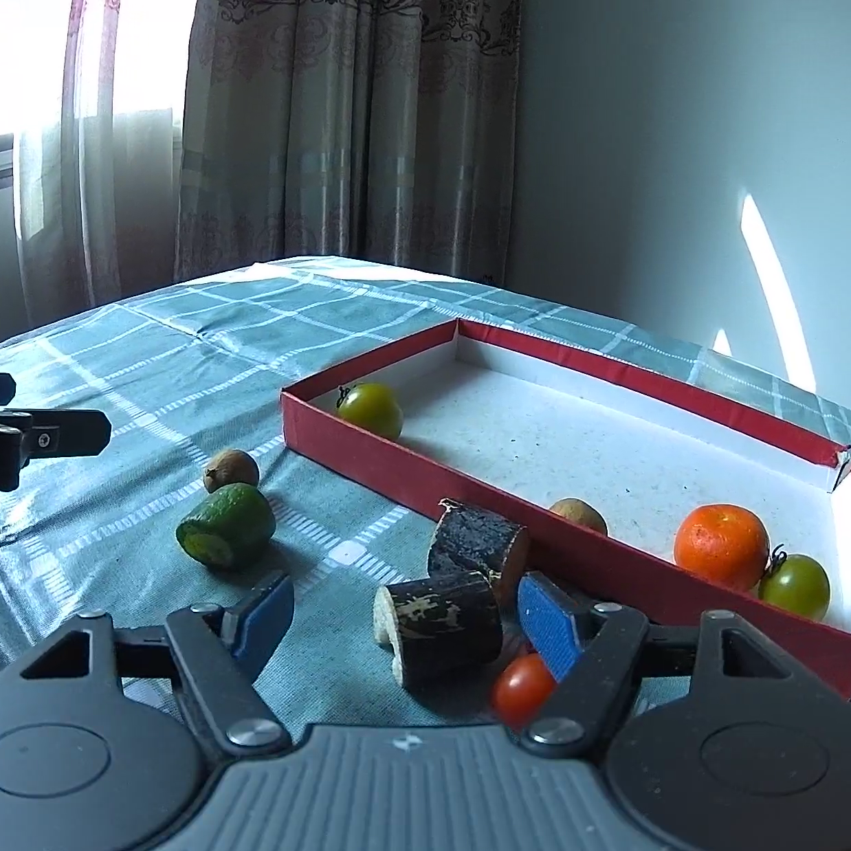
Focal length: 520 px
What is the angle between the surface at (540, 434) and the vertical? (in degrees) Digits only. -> 89
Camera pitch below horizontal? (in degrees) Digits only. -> 29
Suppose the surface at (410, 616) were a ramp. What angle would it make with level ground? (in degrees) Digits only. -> 18
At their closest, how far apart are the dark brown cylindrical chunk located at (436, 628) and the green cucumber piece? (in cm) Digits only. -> 6
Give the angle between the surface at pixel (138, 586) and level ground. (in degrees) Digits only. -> 0
